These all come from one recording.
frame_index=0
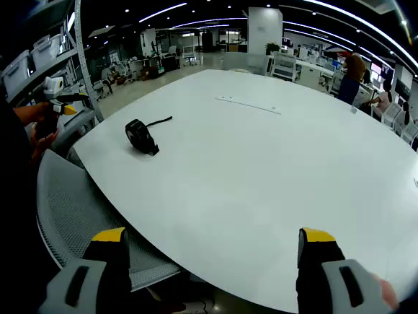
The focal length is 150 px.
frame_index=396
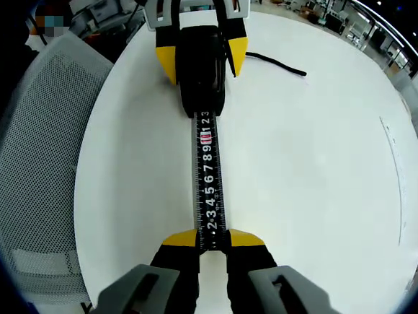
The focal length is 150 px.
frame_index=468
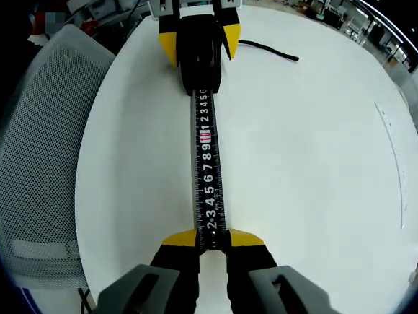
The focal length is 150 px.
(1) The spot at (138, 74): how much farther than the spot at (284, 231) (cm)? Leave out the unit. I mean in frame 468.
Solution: 7.6
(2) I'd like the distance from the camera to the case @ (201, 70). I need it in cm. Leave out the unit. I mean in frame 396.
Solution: 11.6
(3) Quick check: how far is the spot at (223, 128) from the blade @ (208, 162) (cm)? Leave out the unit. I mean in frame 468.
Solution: 4.3
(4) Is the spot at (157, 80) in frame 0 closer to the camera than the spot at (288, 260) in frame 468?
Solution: no
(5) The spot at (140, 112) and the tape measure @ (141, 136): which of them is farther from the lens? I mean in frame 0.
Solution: spot at (140, 112)
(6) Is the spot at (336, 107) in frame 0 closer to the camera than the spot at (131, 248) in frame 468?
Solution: no
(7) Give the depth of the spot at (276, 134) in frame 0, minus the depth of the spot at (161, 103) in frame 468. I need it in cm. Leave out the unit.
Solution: 27.0
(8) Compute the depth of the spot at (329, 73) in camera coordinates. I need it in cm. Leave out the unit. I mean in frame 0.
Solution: 198.6
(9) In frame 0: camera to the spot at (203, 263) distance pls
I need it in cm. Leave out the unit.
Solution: 20.6
